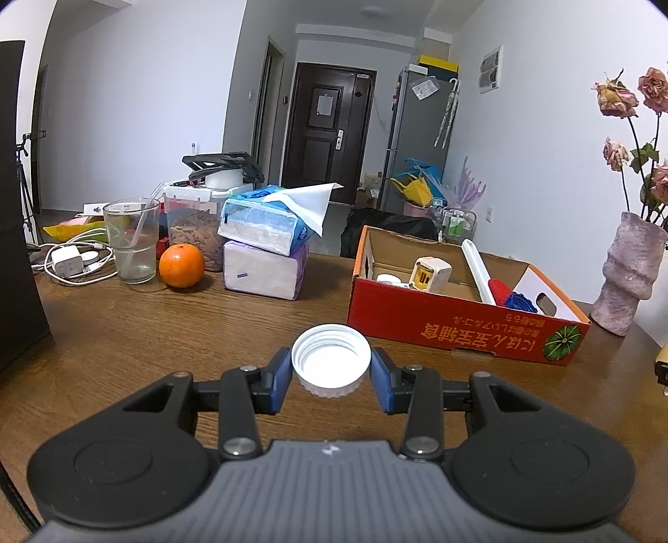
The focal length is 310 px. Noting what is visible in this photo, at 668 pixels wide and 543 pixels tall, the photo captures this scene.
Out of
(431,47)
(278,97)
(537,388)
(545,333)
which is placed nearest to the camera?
(537,388)

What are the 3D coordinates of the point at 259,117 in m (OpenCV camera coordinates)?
(-0.864, -1.880, 3.231)

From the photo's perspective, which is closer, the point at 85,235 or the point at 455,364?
the point at 455,364

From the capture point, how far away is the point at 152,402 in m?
0.077

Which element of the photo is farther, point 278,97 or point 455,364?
point 278,97

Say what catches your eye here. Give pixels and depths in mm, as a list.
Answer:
- white cap (330, 367): 142 mm

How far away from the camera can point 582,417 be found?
245 millimetres

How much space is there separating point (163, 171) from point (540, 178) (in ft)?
9.346

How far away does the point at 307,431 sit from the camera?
0.224m

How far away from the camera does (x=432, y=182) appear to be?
7.123 ft

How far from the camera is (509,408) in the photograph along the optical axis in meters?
0.080

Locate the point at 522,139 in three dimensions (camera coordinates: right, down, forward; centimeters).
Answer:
(102.2, -75.0, 134.2)

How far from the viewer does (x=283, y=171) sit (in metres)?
4.522

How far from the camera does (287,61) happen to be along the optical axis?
11.498 feet

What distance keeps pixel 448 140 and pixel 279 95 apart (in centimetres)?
228.1

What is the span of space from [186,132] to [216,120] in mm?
304

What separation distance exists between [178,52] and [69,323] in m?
2.853

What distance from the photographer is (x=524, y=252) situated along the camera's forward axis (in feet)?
4.255
